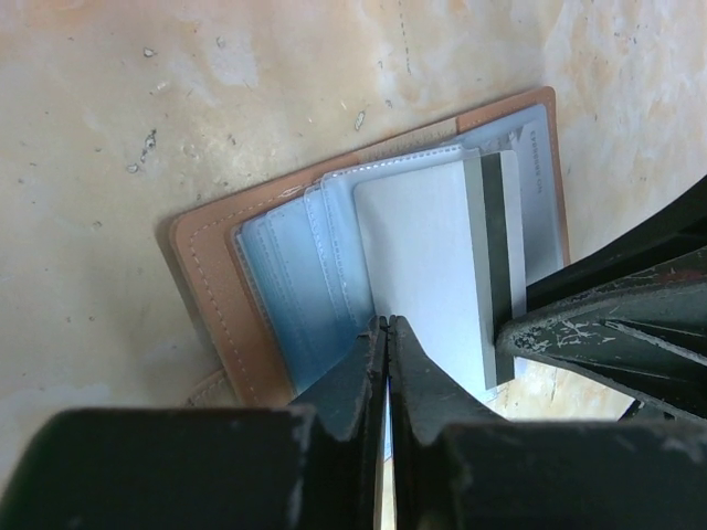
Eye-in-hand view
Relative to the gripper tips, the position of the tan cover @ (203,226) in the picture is higher.
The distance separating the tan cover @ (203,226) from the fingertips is 0.062 m.
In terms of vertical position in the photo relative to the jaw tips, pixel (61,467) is further down.
